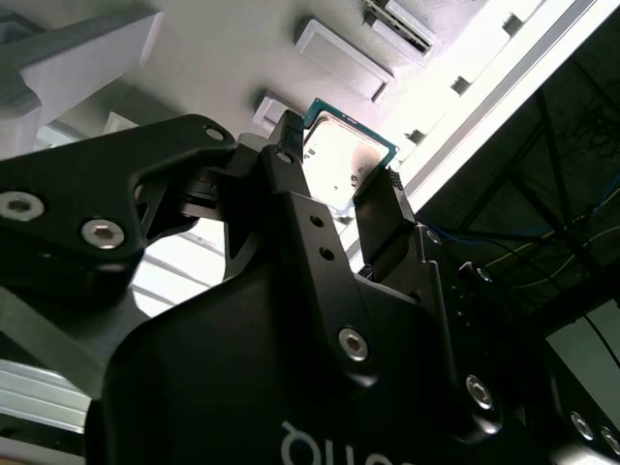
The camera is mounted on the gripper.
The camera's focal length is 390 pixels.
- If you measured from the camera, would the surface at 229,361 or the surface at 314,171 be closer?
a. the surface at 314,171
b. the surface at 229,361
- b. the surface at 229,361
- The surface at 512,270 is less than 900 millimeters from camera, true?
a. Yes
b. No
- b. No
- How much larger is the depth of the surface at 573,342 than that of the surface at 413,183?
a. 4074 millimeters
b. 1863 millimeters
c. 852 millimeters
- c. 852 millimeters
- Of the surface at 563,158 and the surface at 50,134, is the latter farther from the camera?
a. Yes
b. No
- b. No
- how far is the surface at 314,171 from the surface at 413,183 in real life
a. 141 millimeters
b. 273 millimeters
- a. 141 millimeters
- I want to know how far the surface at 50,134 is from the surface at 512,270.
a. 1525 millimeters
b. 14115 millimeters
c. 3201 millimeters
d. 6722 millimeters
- a. 1525 millimeters
